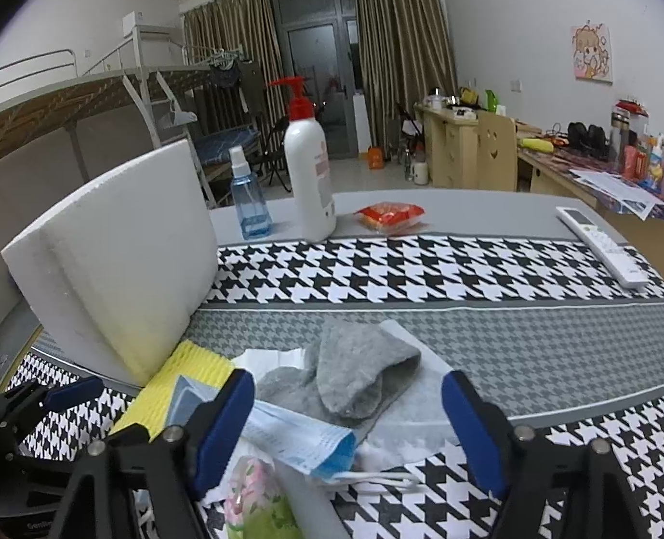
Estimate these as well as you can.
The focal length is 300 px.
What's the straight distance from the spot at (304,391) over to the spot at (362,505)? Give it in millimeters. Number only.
84
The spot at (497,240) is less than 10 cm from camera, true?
No.
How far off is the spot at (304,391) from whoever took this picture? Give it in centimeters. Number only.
18
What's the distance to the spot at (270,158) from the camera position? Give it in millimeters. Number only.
2951
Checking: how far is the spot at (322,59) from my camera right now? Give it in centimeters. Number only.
310
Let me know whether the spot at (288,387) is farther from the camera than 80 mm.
Yes.
